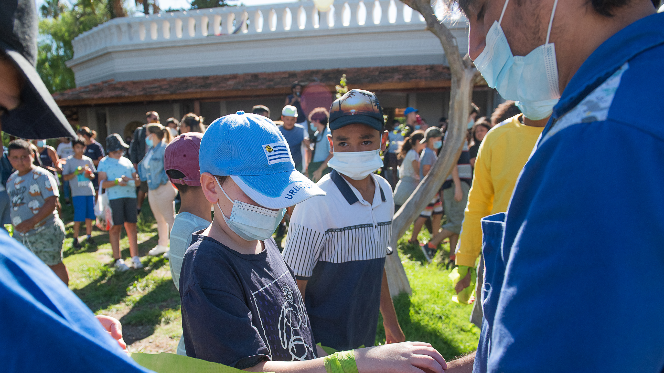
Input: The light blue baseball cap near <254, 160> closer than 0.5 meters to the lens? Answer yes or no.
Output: No.
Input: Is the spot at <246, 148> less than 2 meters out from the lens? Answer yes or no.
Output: Yes.
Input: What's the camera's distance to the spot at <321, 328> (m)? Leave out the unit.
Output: 1.365
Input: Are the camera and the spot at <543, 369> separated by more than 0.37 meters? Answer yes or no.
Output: Yes.
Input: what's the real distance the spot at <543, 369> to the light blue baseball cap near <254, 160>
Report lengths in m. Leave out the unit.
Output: 0.604
